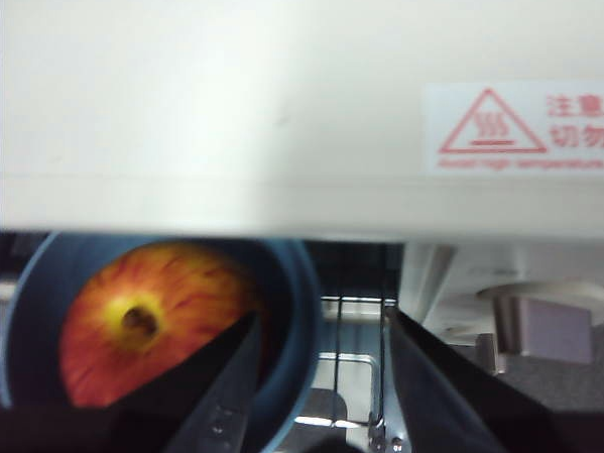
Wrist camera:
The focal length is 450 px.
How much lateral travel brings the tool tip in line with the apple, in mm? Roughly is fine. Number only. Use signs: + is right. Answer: -60
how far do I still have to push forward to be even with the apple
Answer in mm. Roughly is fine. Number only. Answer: 22
